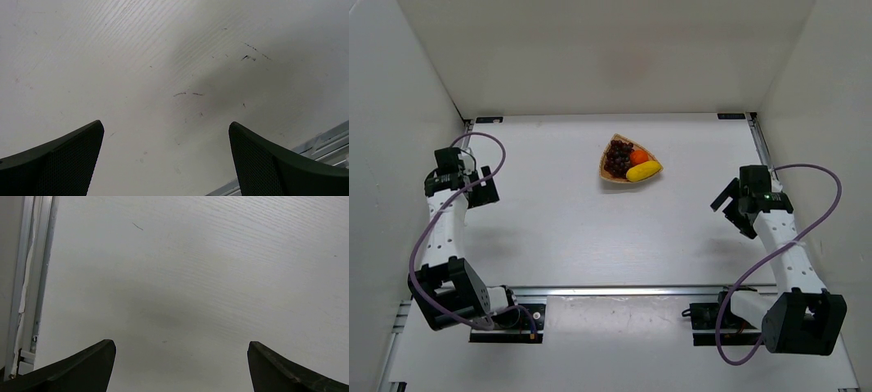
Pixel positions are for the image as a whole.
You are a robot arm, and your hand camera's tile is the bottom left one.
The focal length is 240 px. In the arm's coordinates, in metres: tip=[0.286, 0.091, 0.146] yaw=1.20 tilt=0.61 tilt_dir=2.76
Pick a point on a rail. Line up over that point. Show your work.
Rail: at (34, 262)
Where the gripper would land: (184, 301)
Error right in the image ≈ -0.179 m
Error up in the image ≈ 0.045 m
Image right, in the arm's axes = (cos(yaw), sin(yaw)) = (cos(1.20), sin(1.20)) = (0.362, 0.932)
Image up, in the arm's axes = (-sin(yaw), cos(yaw)) = (-0.932, 0.362)
Move = error right * image right + error up * image up = -0.179 * (0.362, 0.932) + 0.045 * (-0.932, 0.362) = (-0.107, -0.151) m
New position = tip + move = (0.286, 0.091) + (-0.107, -0.151) = (0.179, -0.060) m
Length of the move = sqrt((-0.107)^2 + (-0.151)^2) = 0.185 m
Lined up to begin with (within 0.02 m)? 0.185 >= 0.02, so no
